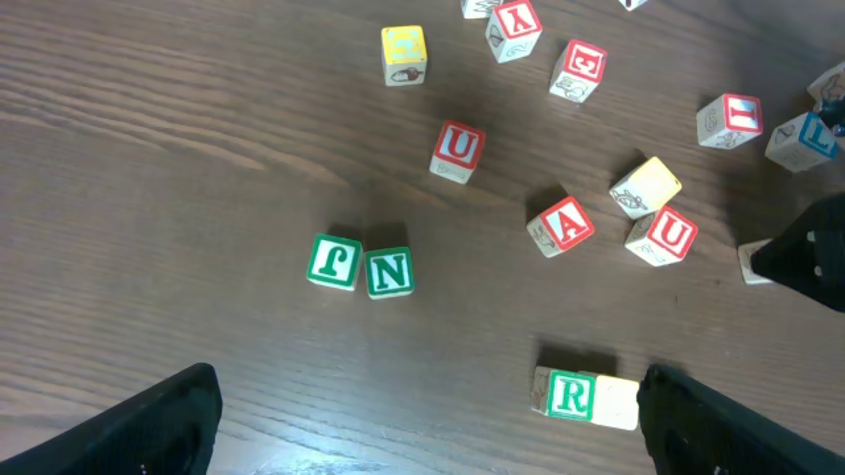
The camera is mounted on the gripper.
Q1. In the camera's view, shifting the gripper which way, left or right, would narrow the sideways gap to the green-faced cube at (336, 252)?
A1. left

Q2. Which way, left or right, would the yellow-topped cube at (647, 189) travel in the picture if someone kicked it straight at the green-faced cube at (336, 252)?
A2. left

Q3. Cropping away the upper part of the picture bit by bit, which of the green-edged cube at (561, 389) or the green-faced cube at (336, 252) is the last to remain?
A3. the green-edged cube

